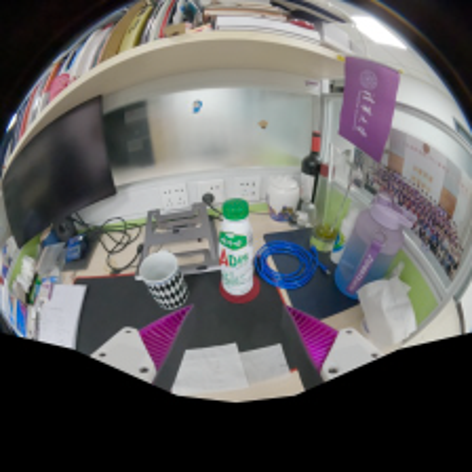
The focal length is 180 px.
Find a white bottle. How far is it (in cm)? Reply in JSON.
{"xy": [237, 249], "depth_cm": 28.7}
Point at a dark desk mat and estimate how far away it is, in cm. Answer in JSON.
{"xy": [237, 321], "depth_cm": 32.0}
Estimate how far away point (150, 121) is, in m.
0.412
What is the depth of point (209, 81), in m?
0.356
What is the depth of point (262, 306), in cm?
34.4
